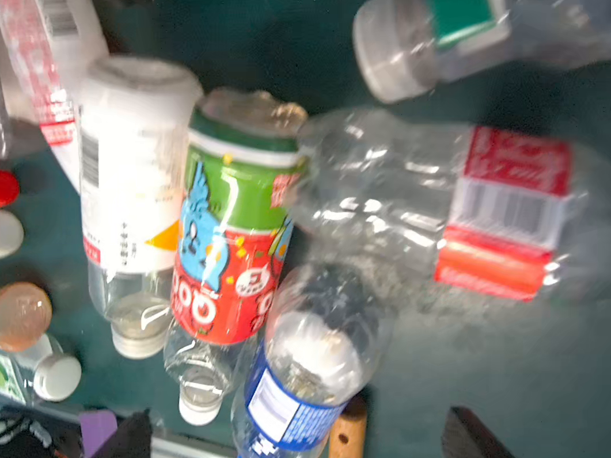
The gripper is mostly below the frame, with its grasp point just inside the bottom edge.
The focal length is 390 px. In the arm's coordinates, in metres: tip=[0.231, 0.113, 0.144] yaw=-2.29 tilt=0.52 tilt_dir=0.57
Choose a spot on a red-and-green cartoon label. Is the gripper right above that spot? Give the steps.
Red-and-green cartoon label: at (234, 229)
Spot straight below the gripper: (401, 239)
Gap right in the image ≈ -0.066 m
Gap up in the image ≈ 0.013 m
Image right, in the arm's axes = (cos(yaw), sin(yaw)) = (cos(-2.29), sin(-2.29)) = (-0.659, -0.752)
Image up, in the arm's axes = (-sin(yaw), cos(yaw)) = (0.752, -0.659)
Move = gap right · image right + gap up · image up = -0.066 · (-0.659, -0.752) + 0.013 · (0.752, -0.659) = (0.053, 0.041) m
Goal = tip + move = (0.231, 0.113) + (0.053, 0.041) = (0.284, 0.154) m
Length of the move = √(0.053² + 0.041²) = 0.067 m
Lined up (within 0.02 m)? 0.067 ≥ 0.02, so no
